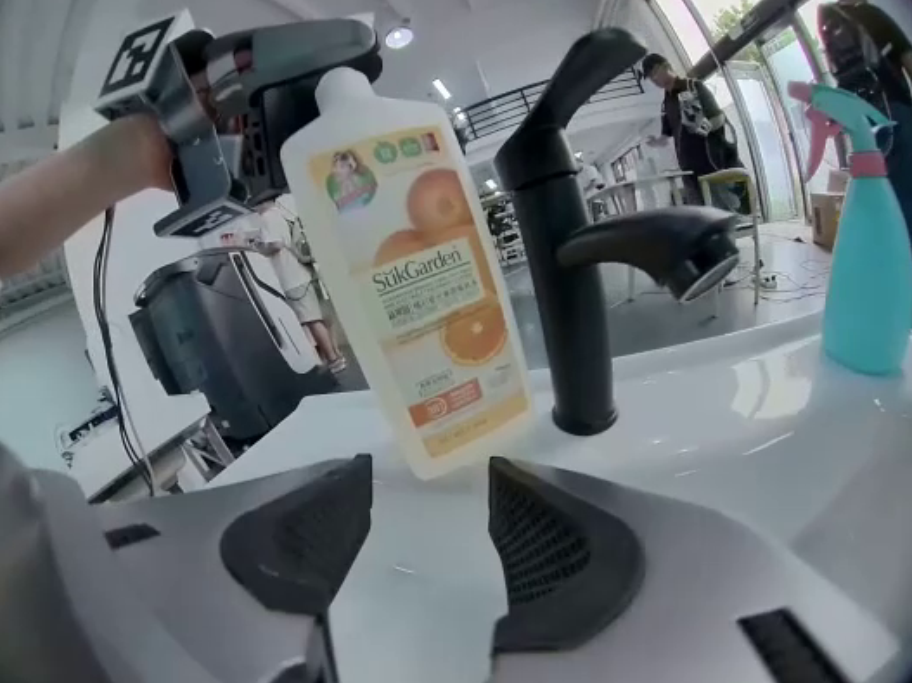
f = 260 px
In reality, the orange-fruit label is 7.4 centimeters wide.
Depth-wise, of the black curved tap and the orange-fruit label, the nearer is the black curved tap.
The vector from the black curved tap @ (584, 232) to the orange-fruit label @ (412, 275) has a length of 8.5 centimeters.
